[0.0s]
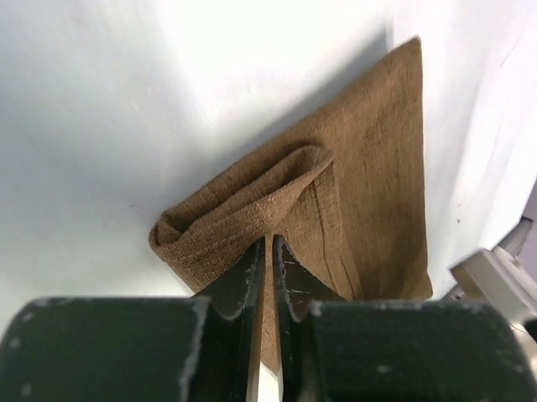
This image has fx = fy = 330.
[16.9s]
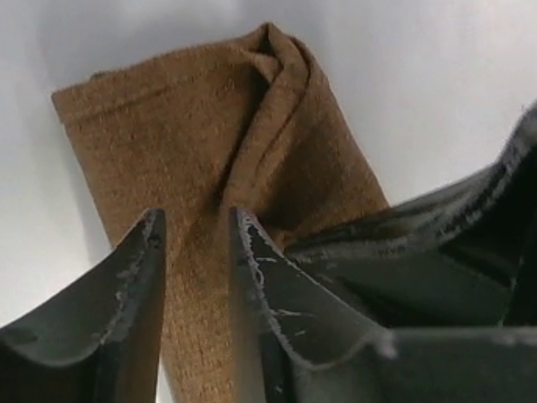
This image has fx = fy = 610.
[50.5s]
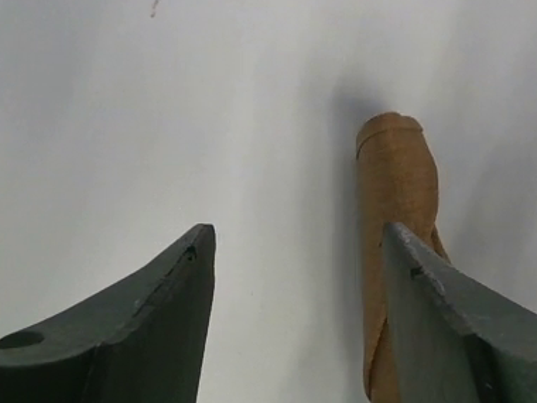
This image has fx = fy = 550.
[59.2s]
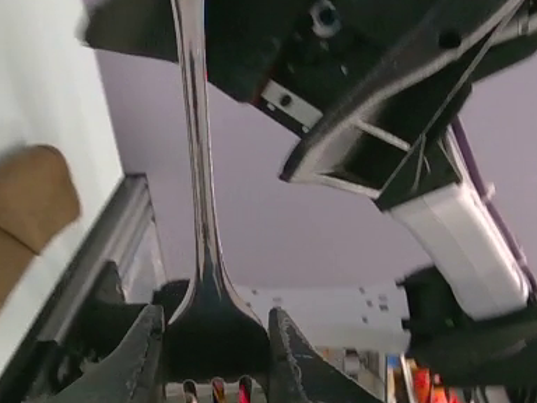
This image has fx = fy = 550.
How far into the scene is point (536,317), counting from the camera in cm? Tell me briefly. Looks like 48.3cm.
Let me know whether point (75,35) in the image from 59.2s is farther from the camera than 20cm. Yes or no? yes
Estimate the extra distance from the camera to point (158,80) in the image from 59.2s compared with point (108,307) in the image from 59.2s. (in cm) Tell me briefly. Around 17.9cm, I think.
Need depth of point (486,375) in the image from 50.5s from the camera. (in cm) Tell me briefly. About 6.8cm from the camera.
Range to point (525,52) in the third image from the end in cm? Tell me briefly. The depth is 24.4cm.
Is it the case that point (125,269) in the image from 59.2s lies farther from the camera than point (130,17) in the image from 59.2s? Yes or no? yes
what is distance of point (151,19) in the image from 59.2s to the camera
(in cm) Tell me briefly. Looks like 20.4cm.
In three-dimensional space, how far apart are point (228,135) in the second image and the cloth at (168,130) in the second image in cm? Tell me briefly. Roughly 1.9cm.
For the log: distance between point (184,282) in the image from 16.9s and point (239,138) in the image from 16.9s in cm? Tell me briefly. Best guess: 4.7cm.
